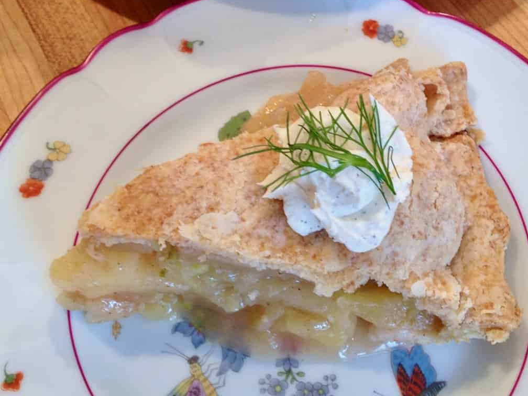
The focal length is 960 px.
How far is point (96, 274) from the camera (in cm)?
26.1
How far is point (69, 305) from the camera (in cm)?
25.8
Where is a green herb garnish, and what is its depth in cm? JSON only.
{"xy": [335, 146], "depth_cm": 24.4}
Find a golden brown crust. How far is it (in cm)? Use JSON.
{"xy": [412, 249], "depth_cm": 25.5}
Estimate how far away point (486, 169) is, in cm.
27.8
